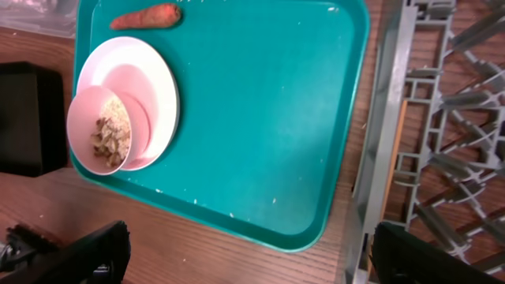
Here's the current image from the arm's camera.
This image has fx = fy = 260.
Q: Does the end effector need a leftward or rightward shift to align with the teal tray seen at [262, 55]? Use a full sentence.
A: Compared with the jaws, the teal tray seen at [262, 55] is off to the right.
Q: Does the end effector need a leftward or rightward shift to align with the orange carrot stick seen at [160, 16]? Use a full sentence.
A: Compared with the jaws, the orange carrot stick seen at [160, 16] is off to the left.
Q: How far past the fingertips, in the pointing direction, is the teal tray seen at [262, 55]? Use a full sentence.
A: The axial distance from the jaws to the teal tray seen at [262, 55] is 24.8cm.
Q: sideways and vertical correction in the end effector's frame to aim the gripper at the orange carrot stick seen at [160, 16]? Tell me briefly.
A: It's 11.5cm to the left and 8.1cm up.
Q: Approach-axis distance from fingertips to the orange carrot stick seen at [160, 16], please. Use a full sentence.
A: The along-axis distance from the fingertips to the orange carrot stick seen at [160, 16] works out to 28.3cm.
